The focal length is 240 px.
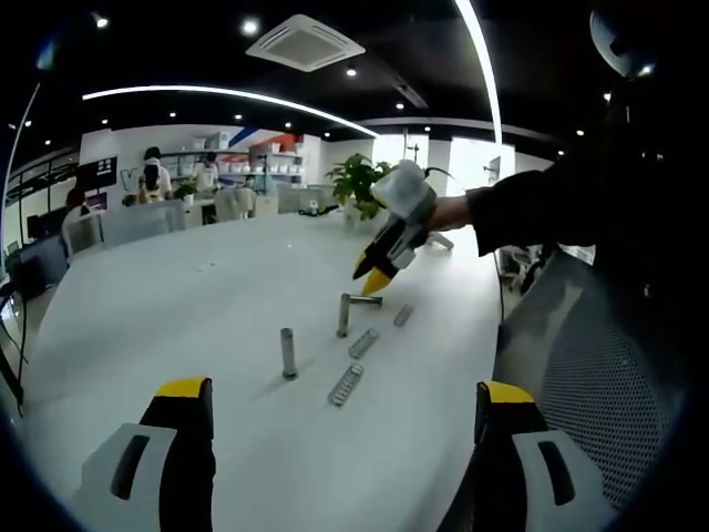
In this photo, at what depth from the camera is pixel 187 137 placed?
10.486ft

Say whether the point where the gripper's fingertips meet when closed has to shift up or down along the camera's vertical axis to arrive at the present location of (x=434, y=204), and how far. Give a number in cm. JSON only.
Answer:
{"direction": "up", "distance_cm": 15.9}

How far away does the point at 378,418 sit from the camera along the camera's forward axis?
0.183 meters

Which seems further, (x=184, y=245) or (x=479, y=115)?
(x=479, y=115)

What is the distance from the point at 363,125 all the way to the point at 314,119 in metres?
1.297

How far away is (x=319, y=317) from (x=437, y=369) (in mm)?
180

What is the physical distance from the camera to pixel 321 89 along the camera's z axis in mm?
3384

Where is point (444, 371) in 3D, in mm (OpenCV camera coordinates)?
(110, 113, 243)

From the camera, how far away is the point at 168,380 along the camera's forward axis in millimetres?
177

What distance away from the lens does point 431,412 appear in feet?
0.617

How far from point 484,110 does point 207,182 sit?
17.932 ft

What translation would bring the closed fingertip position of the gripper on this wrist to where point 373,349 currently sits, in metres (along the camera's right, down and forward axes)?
(0.025, 0.034, 0.165)

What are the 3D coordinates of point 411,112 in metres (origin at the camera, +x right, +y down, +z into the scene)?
(1.331, -3.560, 4.114)

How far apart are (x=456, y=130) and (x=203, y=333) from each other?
5.632 meters

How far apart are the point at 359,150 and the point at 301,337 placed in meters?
6.364

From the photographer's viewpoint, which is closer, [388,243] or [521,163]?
[388,243]

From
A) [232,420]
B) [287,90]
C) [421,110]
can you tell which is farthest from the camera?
[421,110]

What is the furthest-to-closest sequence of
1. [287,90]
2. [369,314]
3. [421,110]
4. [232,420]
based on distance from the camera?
[421,110]
[287,90]
[369,314]
[232,420]

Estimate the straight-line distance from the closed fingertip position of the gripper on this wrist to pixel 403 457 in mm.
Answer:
101

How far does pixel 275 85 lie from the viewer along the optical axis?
306.3 cm

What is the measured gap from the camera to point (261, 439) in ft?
0.487

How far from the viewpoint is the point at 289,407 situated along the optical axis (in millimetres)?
186

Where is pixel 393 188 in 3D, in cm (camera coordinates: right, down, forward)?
(5.7, -11.3, 29.0)

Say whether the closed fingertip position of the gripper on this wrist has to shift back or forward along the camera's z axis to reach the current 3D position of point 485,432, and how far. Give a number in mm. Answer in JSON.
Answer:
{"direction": "back", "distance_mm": 56}

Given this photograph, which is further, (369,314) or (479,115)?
(479,115)

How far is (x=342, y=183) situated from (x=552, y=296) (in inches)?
33.51

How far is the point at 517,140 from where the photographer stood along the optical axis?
336.4 centimetres
